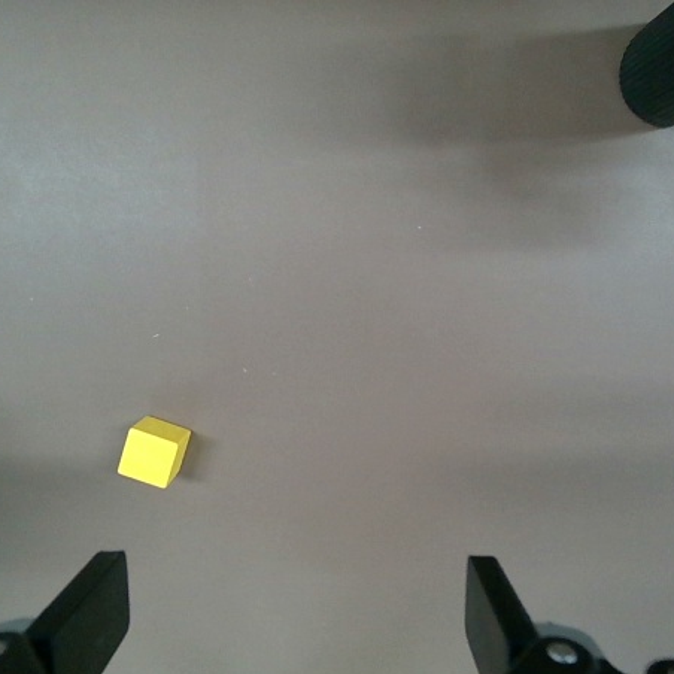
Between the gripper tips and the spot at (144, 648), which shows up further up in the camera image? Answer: In the camera image, the gripper tips appear further up.
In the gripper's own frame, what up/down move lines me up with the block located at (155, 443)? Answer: Go 65 mm down.
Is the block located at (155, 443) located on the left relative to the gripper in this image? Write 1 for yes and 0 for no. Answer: 1
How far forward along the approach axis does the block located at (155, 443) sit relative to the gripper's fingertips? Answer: Around 386 mm to go.
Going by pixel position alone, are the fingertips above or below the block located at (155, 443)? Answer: In the picture, the fingertips are below the block located at (155, 443).
